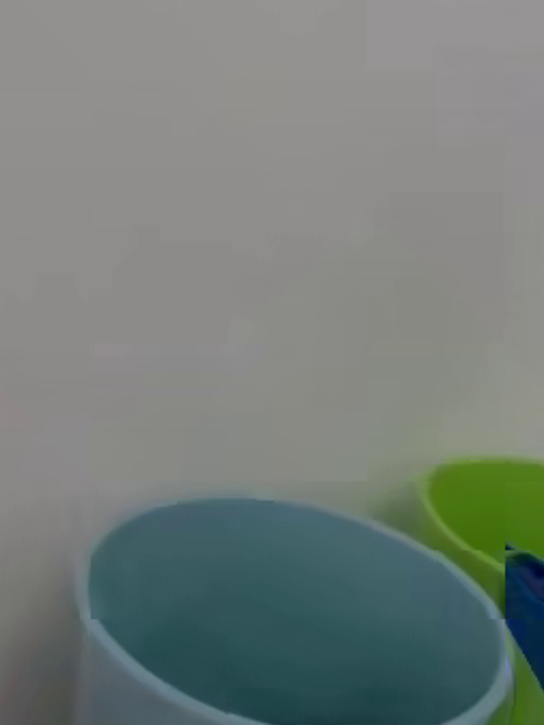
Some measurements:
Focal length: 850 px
I'd like the distance from the camera to the spot at pixel column 70, row 70. [cm] Round it. Spell it out.
=> thirty-two centimetres
how far between the spot at pixel column 46, row 363 and the spot at pixel column 83, row 96
[cm] Round it. Spell it out.
=> eleven centimetres
For this image, determine the depth of the spot at pixel column 46, row 363. [cm] Round it. Spell it out.
=> thirty-six centimetres
Report the depth value at the spot at pixel column 83, row 96. [cm] Round it. Spell it out.
=> thirty-three centimetres
The spot at pixel column 126, row 249 is how far from the camera? [cm] Round it. Spell it out.
=> thirty-six centimetres
Given 17 centimetres, is the spot at pixel column 158, row 585 nearer the camera than that?
=> no
Along the viewing direction, how far away is the spot at pixel column 186, row 152? [cm] Round it. Spell it out.
=> thirty-six centimetres
